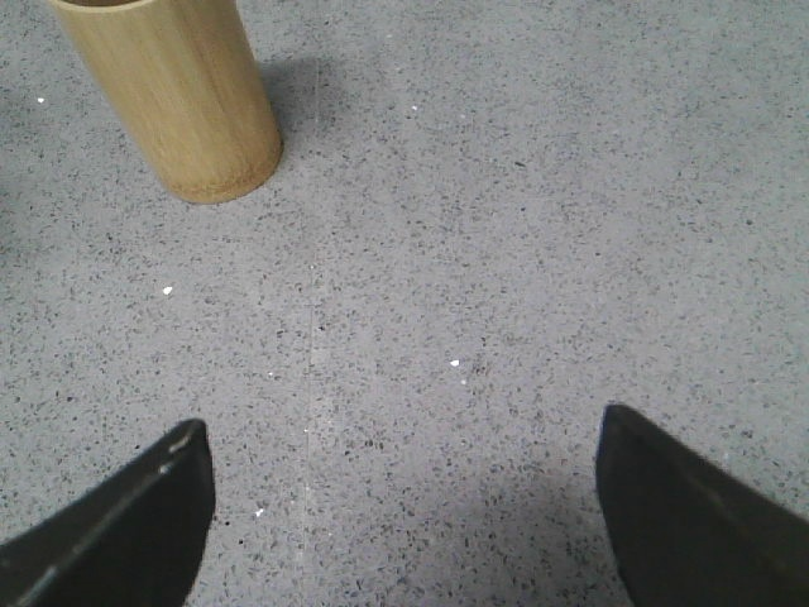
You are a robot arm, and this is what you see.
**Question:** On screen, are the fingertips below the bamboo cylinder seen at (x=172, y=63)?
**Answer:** Yes.

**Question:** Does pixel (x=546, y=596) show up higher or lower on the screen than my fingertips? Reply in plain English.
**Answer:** In the 2D image, pixel (x=546, y=596) appears lower than the fingertips.

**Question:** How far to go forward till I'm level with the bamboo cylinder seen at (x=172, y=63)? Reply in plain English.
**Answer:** In the pointing direction, the distance still to close between the jaws and the bamboo cylinder seen at (x=172, y=63) is 20.0 centimeters.

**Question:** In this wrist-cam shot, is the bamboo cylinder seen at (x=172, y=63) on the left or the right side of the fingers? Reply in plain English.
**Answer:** The bamboo cylinder seen at (x=172, y=63) is positioned to the gripper's left.

